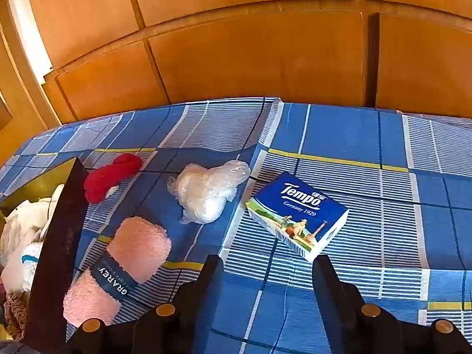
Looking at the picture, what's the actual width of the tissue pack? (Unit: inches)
2
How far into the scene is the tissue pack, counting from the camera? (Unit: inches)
8
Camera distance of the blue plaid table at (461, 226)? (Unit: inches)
8
